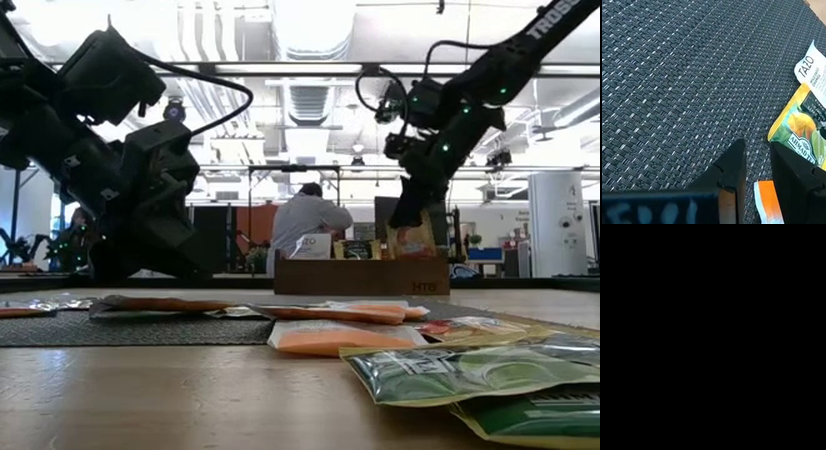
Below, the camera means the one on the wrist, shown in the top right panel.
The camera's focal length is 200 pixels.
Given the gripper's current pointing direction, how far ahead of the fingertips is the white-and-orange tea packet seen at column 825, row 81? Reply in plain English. Only counting the approach direction, the white-and-orange tea packet seen at column 825, row 81 is forward of the fingertip plane by 11.2 cm.
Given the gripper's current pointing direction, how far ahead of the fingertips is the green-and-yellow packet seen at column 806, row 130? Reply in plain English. Only counting the approach direction, the green-and-yellow packet seen at column 806, row 130 is forward of the fingertip plane by 5.7 cm.
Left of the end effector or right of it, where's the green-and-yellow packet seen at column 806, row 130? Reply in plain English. In the photo, the green-and-yellow packet seen at column 806, row 130 is found to the right of the gripper.
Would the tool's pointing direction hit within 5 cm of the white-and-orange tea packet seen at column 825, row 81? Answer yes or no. no
